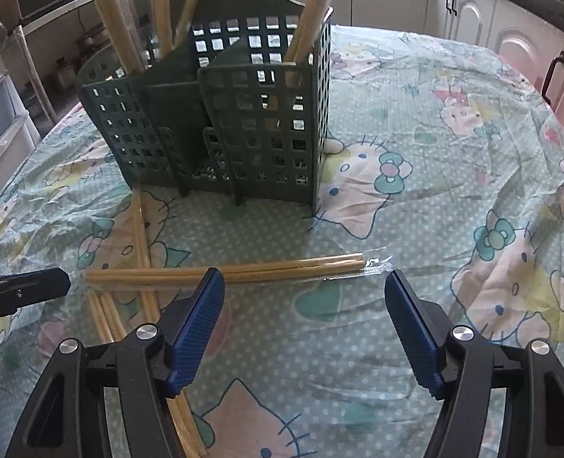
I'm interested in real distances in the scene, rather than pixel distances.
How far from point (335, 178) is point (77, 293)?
220 mm

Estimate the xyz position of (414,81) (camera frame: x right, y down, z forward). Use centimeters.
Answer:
(16.4, -18.1, 29.9)

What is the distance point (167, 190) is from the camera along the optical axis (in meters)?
0.23

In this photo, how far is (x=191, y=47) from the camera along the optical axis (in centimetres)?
18.2

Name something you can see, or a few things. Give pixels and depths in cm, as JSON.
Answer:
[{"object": "dark green lattice utensil caddy", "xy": [232, 114], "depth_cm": 15.4}, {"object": "Hello Kitty cloth", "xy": [473, 185], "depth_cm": 19.6}]

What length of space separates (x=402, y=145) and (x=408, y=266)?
0.12 meters

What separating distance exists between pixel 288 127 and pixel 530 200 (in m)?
0.21

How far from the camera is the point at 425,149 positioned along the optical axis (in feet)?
0.74

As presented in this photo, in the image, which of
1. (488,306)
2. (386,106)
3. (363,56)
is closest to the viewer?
(488,306)

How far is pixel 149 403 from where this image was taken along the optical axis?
0.175 ft

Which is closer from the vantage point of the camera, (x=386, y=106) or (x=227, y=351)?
(x=227, y=351)

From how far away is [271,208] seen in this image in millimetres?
208

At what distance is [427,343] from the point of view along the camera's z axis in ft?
0.24

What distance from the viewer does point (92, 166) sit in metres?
0.27

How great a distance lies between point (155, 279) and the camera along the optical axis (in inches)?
6.90

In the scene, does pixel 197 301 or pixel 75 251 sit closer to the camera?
pixel 197 301

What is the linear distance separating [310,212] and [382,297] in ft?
0.25

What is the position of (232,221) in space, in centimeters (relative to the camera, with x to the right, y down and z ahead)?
(-3.5, -0.5, 20.5)
